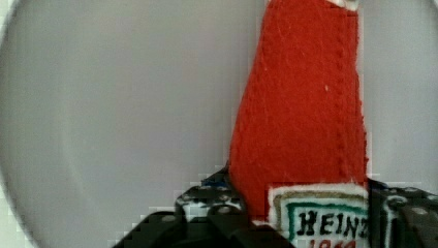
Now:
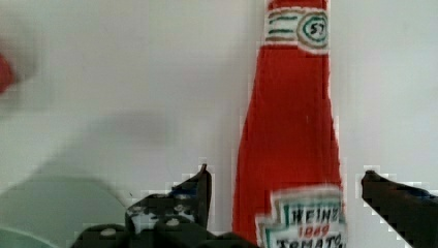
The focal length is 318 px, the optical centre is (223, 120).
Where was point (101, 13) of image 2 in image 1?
out of view
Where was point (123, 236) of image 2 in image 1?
on the gripper
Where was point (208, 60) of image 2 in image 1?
out of view
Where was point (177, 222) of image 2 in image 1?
on the gripper
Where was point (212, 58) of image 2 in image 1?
out of view
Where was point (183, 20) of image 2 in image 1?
out of view
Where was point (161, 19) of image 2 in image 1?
out of view
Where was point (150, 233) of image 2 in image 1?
on the gripper
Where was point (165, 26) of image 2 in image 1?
out of view
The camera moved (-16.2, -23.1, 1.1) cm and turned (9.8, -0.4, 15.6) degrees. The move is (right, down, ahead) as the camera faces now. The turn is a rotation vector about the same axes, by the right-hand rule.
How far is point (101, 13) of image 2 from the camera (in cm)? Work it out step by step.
Match in image 1: out of view, so can't triangulate
Estimated depth ≈ 22.4 cm
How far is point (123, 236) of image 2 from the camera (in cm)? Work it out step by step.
Match in image 1: it moves with the camera, so can't triangulate
Estimated depth ≈ 9.4 cm
